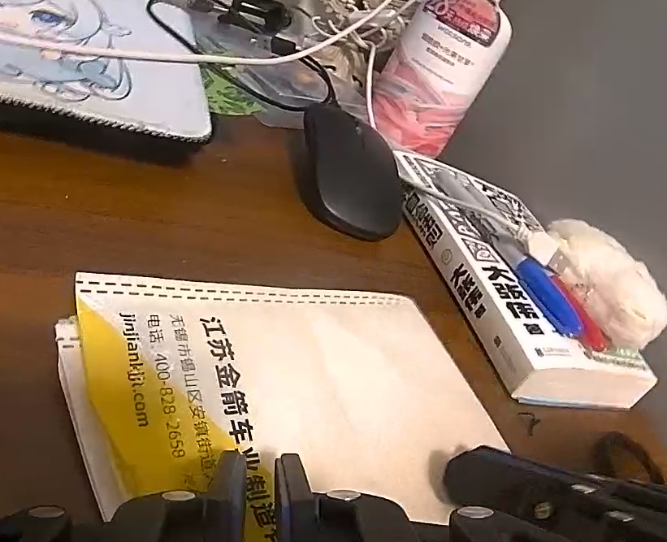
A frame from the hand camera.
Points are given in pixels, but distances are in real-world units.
The distance from the spot at pixel column 160, row 124 to the spot at pixel column 106, row 95 is 3 cm.
Out of the spot at pixel column 160, row 124 and the spot at pixel column 57, row 2, closest to the camera is the spot at pixel column 160, row 124.
The distance from the camera to the spot at pixel column 106, row 95 exceeds that to the spot at pixel column 73, row 353 by 8 cm.
The spot at pixel column 73, row 353 and the spot at pixel column 57, row 121 are 12 cm apart.
From the lens, the spot at pixel column 502, row 409 is about 27 cm away.
